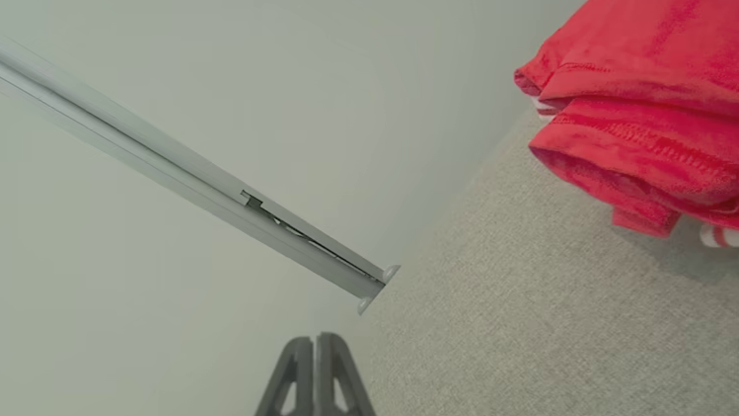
Using depth, how far is the spot at pixel (362, 190) from the spot at pixel (491, 100) (mm)? Roughly is fine.
~217 millimetres
Estimate, in the real 3D scene, the distance from the spot at pixel (174, 132) to the spot at pixel (221, 63). [mm] Roughly is fine.
~118 millimetres
What depth would a depth sensor at the camera report for the spot at pixel (325, 8) (mm)? Roughly is fine.
~683 millimetres
Who's closer to the camera, the spot at pixel (613, 411) or the spot at pixel (491, 100)?
The spot at pixel (613, 411)
What's the depth to the spot at pixel (221, 63) (mm)? Roughly is fine.
~683 millimetres
Find the distance between the spot at pixel (325, 8) and the spot at pixel (496, 42). [mm] Roughly is fine.
~233 millimetres
Range to the spot at pixel (174, 132) (mm)? Roughly is fine.
~702 millimetres
